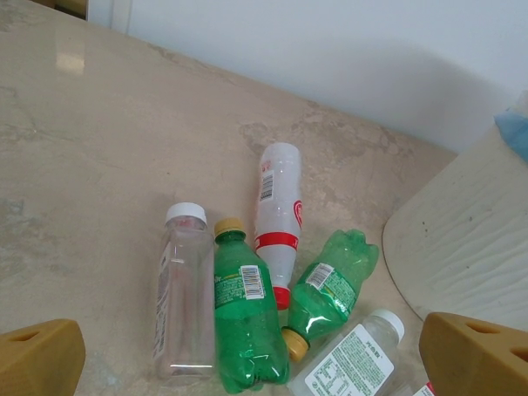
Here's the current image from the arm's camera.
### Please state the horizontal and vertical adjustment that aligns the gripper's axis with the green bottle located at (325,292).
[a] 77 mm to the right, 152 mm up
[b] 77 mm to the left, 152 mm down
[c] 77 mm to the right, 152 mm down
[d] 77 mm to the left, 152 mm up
c

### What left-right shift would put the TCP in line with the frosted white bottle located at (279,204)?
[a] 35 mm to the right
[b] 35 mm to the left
a

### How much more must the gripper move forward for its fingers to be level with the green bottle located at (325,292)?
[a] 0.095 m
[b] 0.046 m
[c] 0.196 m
c

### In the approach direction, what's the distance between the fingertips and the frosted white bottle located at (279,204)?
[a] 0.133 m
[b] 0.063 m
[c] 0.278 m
c

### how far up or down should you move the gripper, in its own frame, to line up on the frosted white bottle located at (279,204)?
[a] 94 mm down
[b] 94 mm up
a

